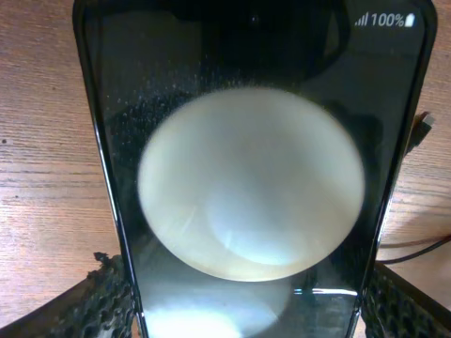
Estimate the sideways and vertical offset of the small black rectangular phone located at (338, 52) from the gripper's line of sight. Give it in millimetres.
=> right 19 millimetres, up 66 millimetres
